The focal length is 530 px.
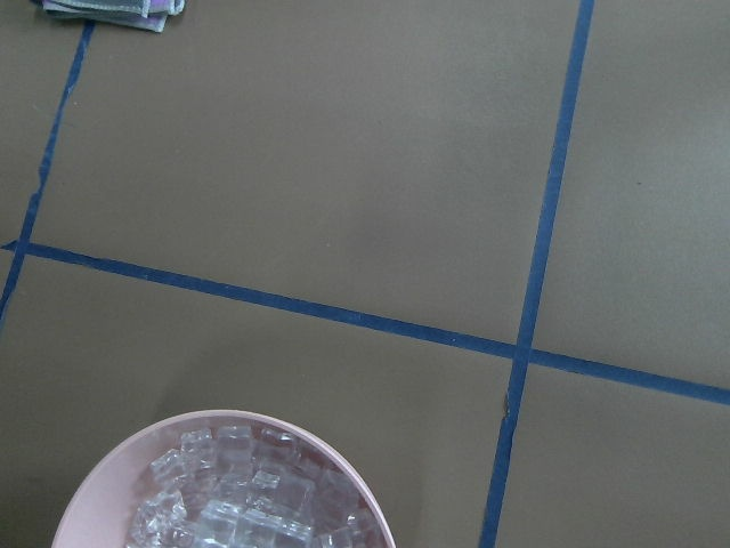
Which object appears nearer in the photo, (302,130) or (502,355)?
(502,355)

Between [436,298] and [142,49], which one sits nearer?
[436,298]

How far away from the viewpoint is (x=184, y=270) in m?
0.410

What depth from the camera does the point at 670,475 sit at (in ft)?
1.133

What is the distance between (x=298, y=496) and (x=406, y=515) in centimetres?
8.5

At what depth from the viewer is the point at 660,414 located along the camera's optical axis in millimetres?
351

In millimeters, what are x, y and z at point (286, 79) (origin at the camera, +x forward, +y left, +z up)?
(422, 64, 154)

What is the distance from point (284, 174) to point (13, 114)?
0.250m

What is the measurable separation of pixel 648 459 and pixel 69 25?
1.869 feet

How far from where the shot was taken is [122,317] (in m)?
0.411

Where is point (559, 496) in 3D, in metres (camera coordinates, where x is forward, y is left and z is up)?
(0.352, -0.129, -0.150)

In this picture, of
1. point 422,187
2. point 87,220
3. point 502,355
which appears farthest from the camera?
point 87,220

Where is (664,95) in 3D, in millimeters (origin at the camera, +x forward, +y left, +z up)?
(380, -215, 128)

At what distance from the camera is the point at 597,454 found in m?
0.353

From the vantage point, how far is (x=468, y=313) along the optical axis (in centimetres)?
37.7

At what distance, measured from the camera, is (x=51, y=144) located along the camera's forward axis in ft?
1.450

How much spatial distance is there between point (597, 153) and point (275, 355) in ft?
0.908

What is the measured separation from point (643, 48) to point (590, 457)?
0.968ft

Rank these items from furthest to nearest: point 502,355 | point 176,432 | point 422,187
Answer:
1. point 422,187
2. point 502,355
3. point 176,432

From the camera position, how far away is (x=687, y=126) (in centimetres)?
37.5

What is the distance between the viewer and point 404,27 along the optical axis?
1.359 feet

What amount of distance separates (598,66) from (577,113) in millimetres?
39
